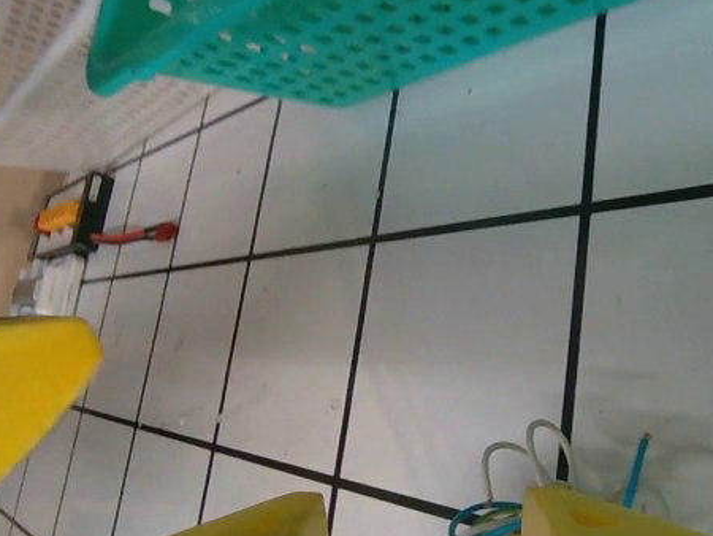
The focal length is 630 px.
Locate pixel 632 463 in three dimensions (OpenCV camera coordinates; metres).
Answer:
(0.074, 0.052, 0.159)

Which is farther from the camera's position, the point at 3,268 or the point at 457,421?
the point at 3,268

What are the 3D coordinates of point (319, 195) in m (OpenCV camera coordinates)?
(-0.017, -0.035, 0.308)

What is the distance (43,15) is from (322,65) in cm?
46.1

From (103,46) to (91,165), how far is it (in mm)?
313

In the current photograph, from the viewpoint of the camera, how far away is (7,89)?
22.20 inches

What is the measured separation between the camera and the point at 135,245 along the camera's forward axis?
476 mm

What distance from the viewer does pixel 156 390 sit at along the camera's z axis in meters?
0.389

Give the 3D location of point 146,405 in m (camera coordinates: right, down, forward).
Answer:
(-0.129, 0.085, 0.393)

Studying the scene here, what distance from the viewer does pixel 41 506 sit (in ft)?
1.598

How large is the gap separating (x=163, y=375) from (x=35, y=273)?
10.94 inches

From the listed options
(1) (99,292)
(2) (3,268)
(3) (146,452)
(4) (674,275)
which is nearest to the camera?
(4) (674,275)

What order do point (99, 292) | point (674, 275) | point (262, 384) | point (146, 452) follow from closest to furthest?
point (674, 275) < point (262, 384) < point (146, 452) < point (99, 292)

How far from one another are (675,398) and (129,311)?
1.262 ft

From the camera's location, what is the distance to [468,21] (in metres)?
0.206

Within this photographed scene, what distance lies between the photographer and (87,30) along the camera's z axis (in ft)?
1.041

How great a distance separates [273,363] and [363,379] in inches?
2.59

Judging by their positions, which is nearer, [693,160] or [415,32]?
[693,160]

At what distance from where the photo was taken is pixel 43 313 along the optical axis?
1.771 feet

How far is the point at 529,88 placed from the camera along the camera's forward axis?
22.2 cm

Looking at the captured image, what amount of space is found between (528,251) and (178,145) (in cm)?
32.9

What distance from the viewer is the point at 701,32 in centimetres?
17.7

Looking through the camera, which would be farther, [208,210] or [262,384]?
[208,210]
